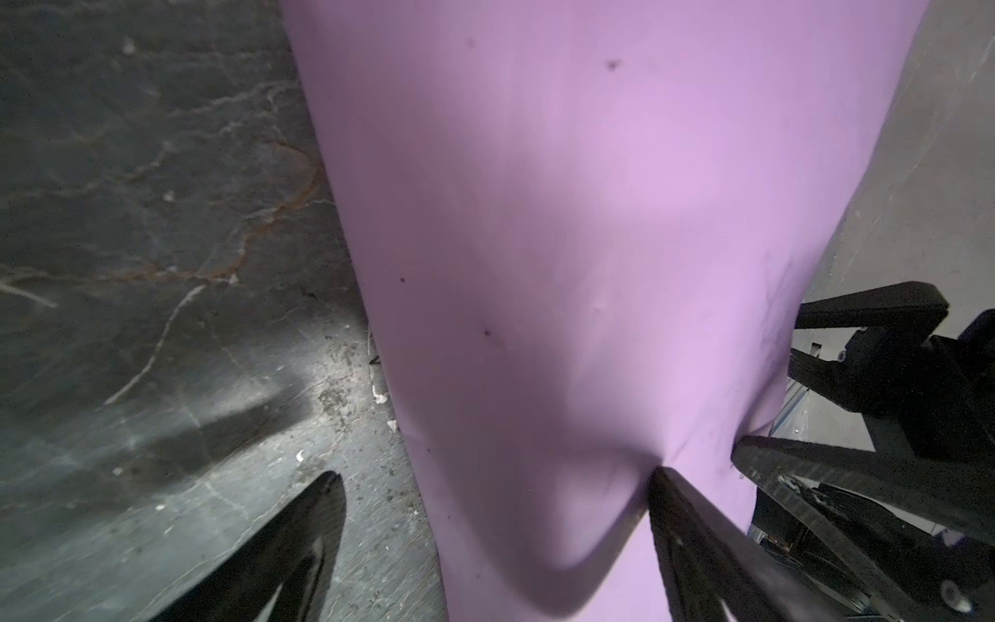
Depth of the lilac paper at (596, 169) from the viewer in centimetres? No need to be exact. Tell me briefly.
That's 5 cm.
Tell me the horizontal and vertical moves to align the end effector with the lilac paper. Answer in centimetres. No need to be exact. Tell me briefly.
That's 1 cm to the right and 8 cm up.
